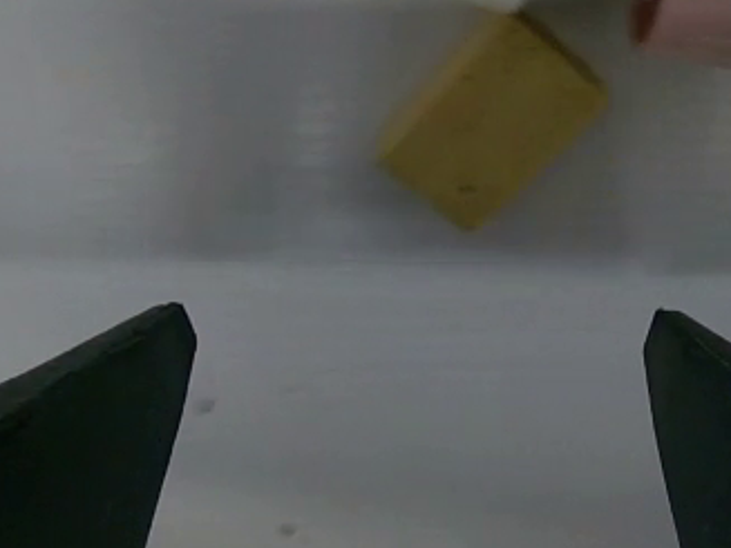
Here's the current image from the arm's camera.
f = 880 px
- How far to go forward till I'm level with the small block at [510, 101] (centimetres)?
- 2.1 cm
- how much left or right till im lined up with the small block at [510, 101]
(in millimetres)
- Right: 15 mm
